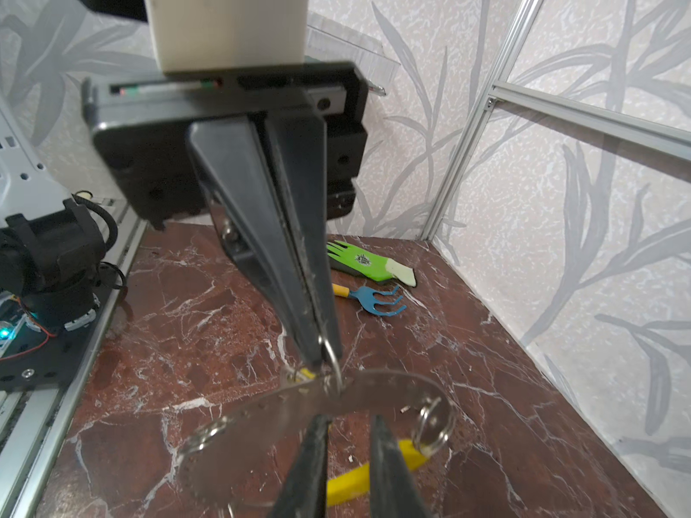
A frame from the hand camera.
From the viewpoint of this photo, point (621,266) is 0.485 meters away.
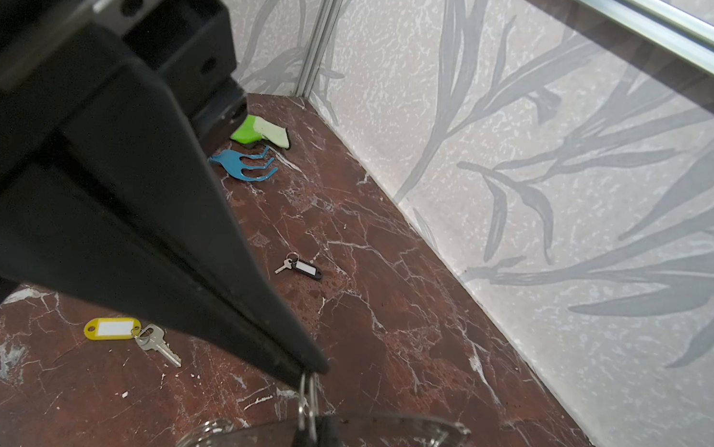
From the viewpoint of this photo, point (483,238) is 0.617 meters away.
